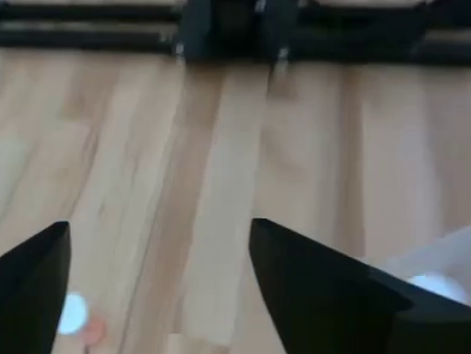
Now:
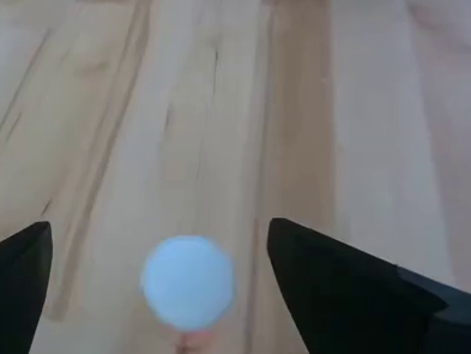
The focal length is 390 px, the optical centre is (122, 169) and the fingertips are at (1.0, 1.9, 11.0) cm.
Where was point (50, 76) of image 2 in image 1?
[35, 176]
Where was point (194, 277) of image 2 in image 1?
[69, 311]
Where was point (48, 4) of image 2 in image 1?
[39, 120]
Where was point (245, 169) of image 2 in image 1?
[138, 245]
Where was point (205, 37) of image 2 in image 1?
[132, 151]
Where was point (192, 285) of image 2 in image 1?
[68, 314]
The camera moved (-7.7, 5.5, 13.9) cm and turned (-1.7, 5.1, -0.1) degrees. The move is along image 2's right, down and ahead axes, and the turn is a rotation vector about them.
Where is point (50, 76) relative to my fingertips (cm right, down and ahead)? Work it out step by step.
Match in image 1: (35, 176)
Lens distortion: small
With the camera's turn undone = (35, 176) rotated by (1.7, -5.1, 0.1) degrees = (-2, 164)
Parallax in y = 164 − 76 = 88 px
Pixels from centre = 164 − 169 = -5 px
Depth = (focal length × move down − pixels from centre × move ahead) / parallax = (390 × 5.5 − (-5) × 13.9) / 88 = (2145 − (-69.5)) / 88 = 2214.5 / 88 = 25.2 cm
Right of the camera = (x − centre x) × depth / focal length = (50 − 122) × 25.2 / 390 = -4.7 cm
Down from the camera = (y − centre y) × depth / focal length = (76 − 169) × 25.2 / 390 = -6.0 cm
Offset = (right, down, depth) − fingertips = (-4.7, -6.0, 25.2) − (1.0, 1.9, 11.0) = (-5.7, -7.9, 14.2) cm
Between the fingers? no
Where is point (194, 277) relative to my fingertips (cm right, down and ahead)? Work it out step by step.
Match in image 1: (69, 311)
Lens distortion: small
With the camera's turn undone = (69, 311) rotated by (1.7, -5.1, 0.1) degrees = (34, 300)
Parallax in x = 34 − 194 = -160 px
Pixels from centre = 34 − 122 = -88 px
Depth = (focal length × move right − pixels from centre × move ahead) / parallax = (390 × (-7.7) − (-88) × 13.9) / (-160) = (-3003 − (-1223.2)) / (-160) = -1779.8 / (-160) = 11.1 cm
Right of the camera = (x − centre x) × depth / focal length = (194 − 122) × 11.1 / 390 = 2.0 cm
Down from the camera = (y − centre y) × depth / focal length = (277 − 169) × 11.1 / 390 = 3.1 cm
Offset = (right, down, depth) − fingertips = (2.0, 3.1, 11.1) − (1.0, 1.9, 11.0) = (1.0, 1.2, 0.1) cm
Between the fingers? maybe
